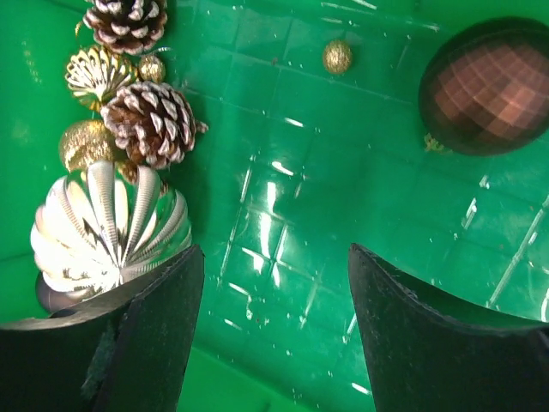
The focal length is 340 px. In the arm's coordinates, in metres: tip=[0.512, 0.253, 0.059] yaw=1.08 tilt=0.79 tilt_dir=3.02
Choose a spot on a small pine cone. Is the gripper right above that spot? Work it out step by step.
Small pine cone: at (129, 26)
Going straight down, the gripper lands at: (299, 235)
Gap right in the picture ≈ -0.072 m
Gap up in the picture ≈ 0.105 m
Picture right, in the arm's axes = (cos(yaw), sin(yaw)) = (cos(1.08), sin(1.08)) = (0.471, 0.882)
Picture up, in the arm's axes = (-sin(yaw), cos(yaw)) = (-0.882, 0.471)
Move = gap right × picture right + gap up × picture up = -0.072 × (0.471, 0.882) + 0.105 × (-0.882, 0.471) = (-0.127, -0.014) m
New position = tip + move = (0.512, 0.253) + (-0.127, -0.014) = (0.385, 0.239) m
Distance to move = √((-0.127)² + (-0.014)²) = 0.128 m
Lined up (within 0.02 m)? 0.128 ≥ 0.02, so no
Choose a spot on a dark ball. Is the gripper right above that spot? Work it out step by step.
Dark ball: at (485, 83)
Going straight down, the gripper lands at: (299, 235)
Gap right in the picture ≈ 0.077 m
Gap up in the picture ≈ 0.065 m
Picture right, in the arm's axes = (cos(yaw), sin(yaw)) = (cos(1.08), sin(1.08)) = (0.471, 0.882)
Picture up, in the arm's axes = (-sin(yaw), cos(yaw)) = (-0.882, 0.471)
Move = gap right × picture right + gap up × picture up = 0.077 × (0.471, 0.882) + 0.065 × (-0.882, 0.471) = (-0.021, 0.099) m
New position = tip + move = (0.512, 0.253) + (-0.021, 0.099) = (0.491, 0.352) m
Distance to move = √((-0.021)² + 0.099²) = 0.101 m
Lined up (within 0.02 m)? 0.101 ≥ 0.02, so no
